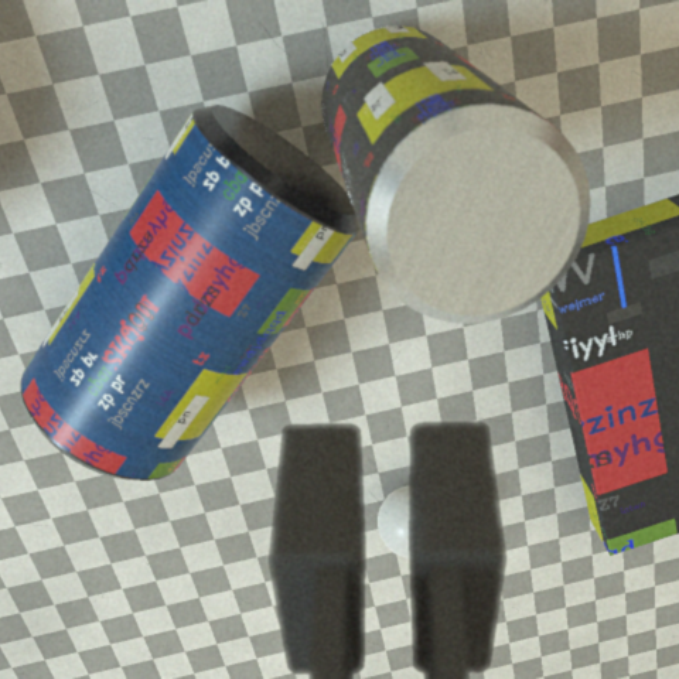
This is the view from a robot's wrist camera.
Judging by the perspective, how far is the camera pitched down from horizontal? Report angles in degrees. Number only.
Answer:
62
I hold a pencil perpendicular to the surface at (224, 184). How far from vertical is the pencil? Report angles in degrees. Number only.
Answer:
30
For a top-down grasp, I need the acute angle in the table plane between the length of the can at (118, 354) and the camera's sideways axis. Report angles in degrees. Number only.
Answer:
54
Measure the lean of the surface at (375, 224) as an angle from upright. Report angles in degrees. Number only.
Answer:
45
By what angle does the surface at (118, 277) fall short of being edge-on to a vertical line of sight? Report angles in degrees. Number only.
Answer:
37
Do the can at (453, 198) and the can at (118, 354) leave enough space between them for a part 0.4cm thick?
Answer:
Yes.
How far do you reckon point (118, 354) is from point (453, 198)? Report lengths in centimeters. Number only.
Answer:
13.6
